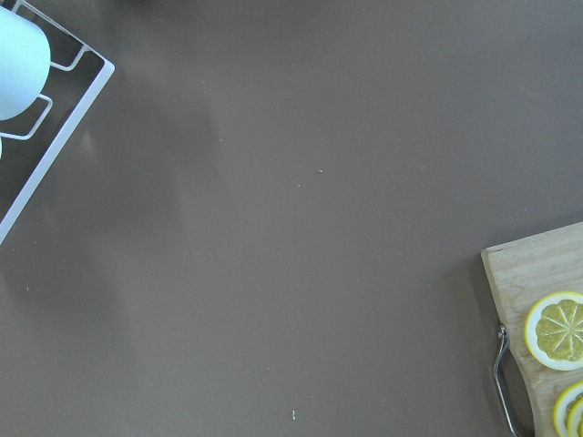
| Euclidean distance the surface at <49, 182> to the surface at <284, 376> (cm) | 27.5 |
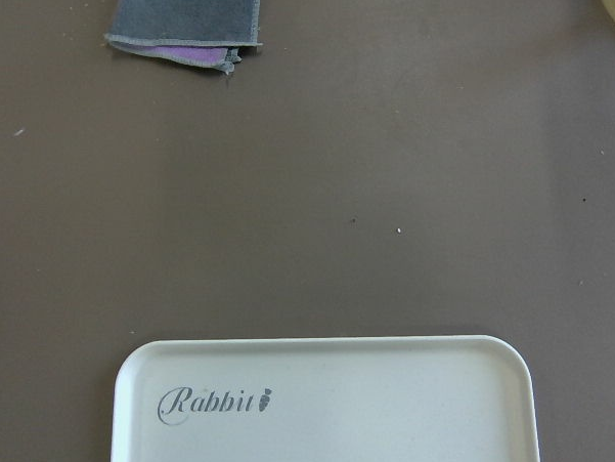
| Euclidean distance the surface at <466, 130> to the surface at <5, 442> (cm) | 44.4 |
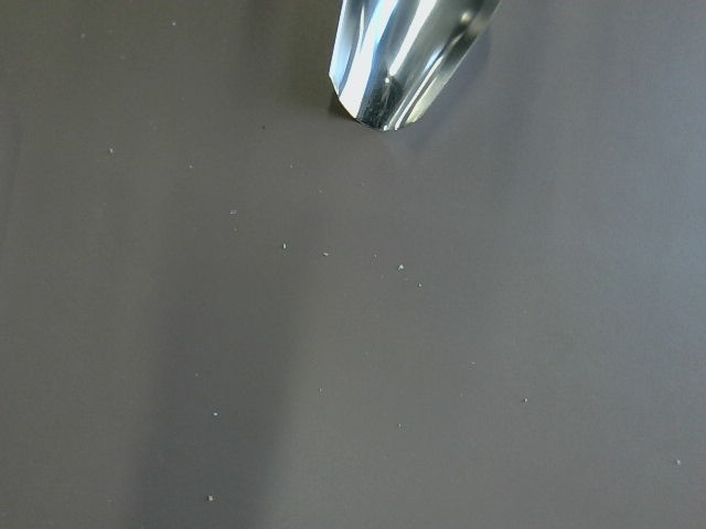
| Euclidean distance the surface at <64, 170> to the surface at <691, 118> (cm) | 42.8 |
